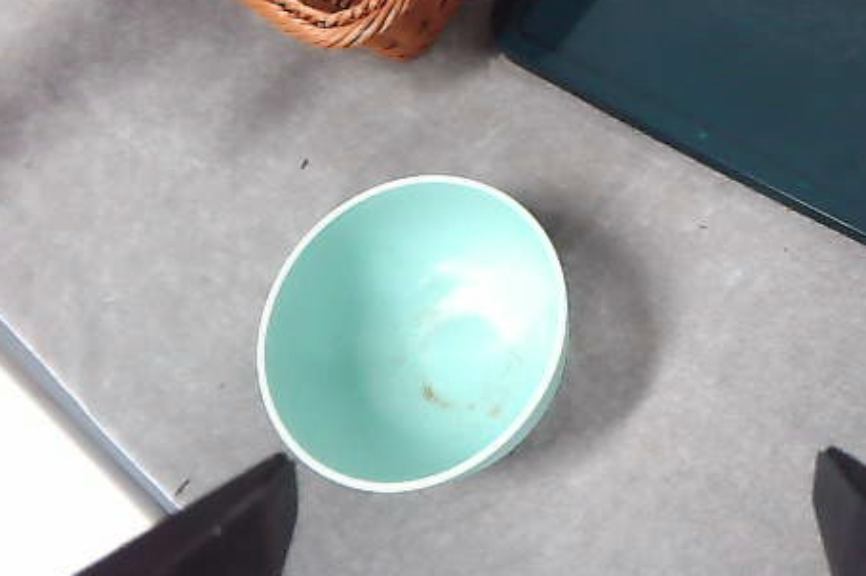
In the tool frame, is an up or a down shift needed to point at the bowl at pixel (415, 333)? down
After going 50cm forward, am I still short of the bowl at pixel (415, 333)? No
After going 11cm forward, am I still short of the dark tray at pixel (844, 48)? Yes
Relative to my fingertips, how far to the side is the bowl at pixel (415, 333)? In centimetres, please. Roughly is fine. 6 to the left
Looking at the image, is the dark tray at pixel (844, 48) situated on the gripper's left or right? right
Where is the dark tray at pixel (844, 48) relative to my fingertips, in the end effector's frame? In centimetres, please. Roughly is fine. 12 to the right, 3 up, 27 forward
